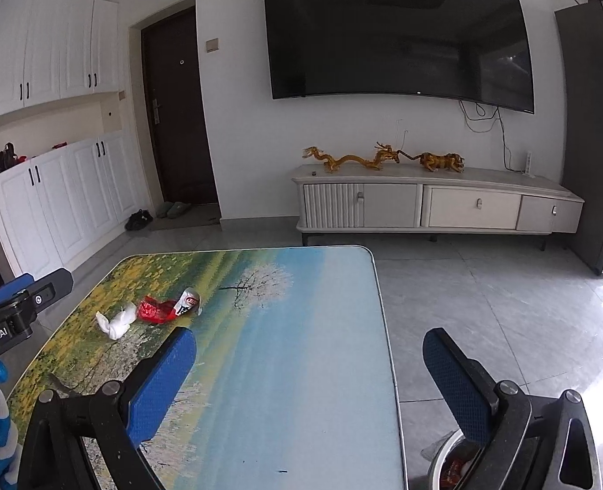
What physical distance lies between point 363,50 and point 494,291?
136.0cm

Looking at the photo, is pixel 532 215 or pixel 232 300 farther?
pixel 532 215

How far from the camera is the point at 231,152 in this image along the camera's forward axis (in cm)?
159.5

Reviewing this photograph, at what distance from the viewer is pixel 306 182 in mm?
1289

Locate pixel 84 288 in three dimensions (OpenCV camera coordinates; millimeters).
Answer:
(-1479, 279, 1390)

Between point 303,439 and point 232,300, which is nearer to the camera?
point 303,439

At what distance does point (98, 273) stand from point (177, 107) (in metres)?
1.59

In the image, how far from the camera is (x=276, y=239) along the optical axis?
1637 millimetres

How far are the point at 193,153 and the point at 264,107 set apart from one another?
1.13m

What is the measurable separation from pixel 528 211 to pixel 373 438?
5.131 ft

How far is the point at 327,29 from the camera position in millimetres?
1100

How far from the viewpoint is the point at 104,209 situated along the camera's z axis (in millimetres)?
1902

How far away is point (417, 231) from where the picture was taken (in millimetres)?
1325

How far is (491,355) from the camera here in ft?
2.33

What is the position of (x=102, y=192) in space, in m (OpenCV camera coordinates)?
(-1.731, -0.469, 1.858)

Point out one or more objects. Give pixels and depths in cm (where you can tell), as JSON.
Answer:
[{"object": "white-rimmed bin", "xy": [436, 466], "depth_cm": 27.6}, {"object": "white crumpled tissue", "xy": [116, 323], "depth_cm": 33.2}, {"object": "crushed can", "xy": [189, 301], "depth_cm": 37.5}, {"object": "tall grey fridge", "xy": [601, 135]}]

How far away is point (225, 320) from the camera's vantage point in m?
0.37

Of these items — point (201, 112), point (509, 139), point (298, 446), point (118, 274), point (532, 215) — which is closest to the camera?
point (298, 446)
